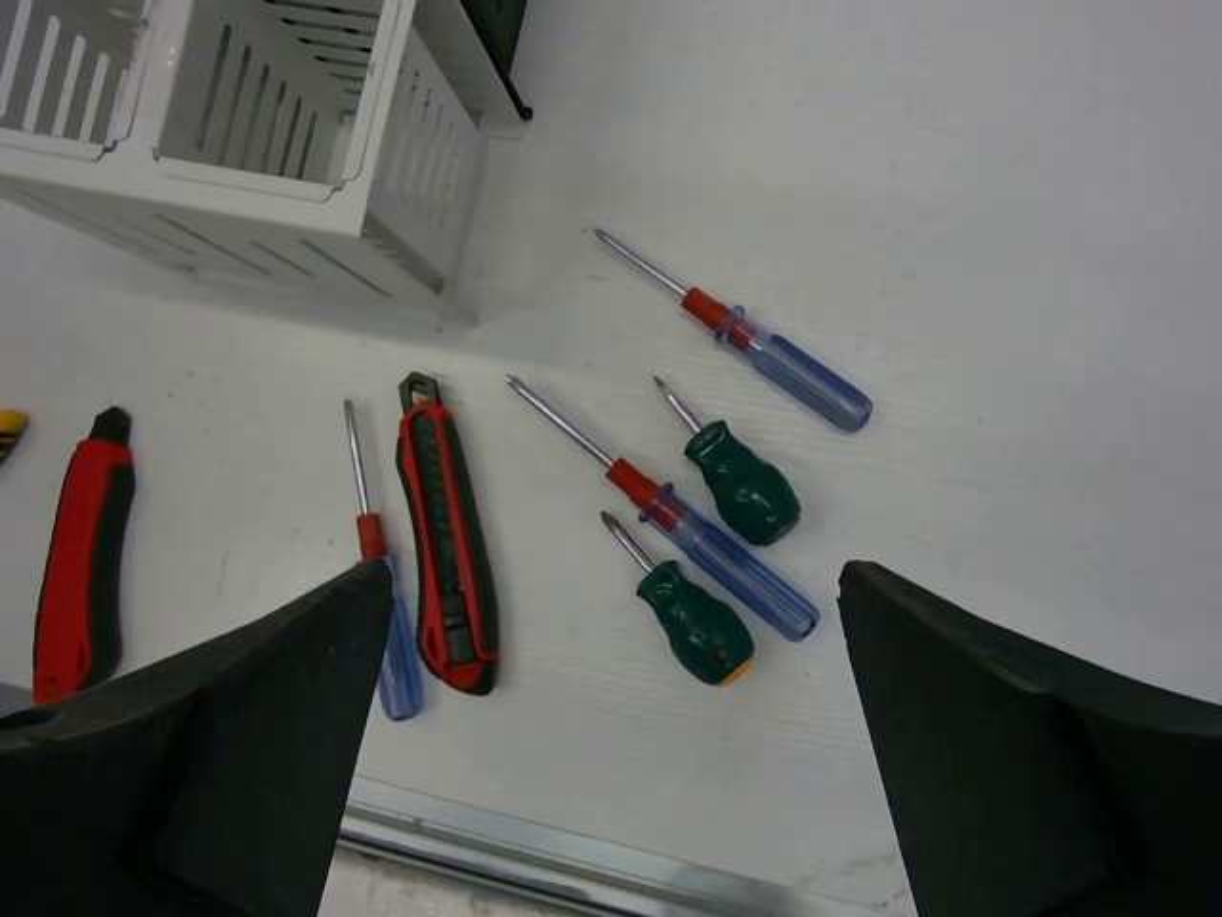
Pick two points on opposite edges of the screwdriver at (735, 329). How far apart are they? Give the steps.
Real size ≈ 16.1 cm
Edges: (594, 230), (866, 421)
Size in the image = √((866 − 594)² + (421 − 230)²) = 332 px
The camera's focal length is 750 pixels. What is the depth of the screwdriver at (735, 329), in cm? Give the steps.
Depth = focal length × real size / size in the image = 750 × 16.1 / 332 = 36.4 cm
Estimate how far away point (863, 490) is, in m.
0.35
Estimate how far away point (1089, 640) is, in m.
0.34
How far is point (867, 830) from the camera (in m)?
0.34
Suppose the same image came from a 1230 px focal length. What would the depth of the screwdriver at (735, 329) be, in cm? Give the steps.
Depth = focal length × real size / size in the image = 1230 × 16.1 / 332 = 59.6 cm
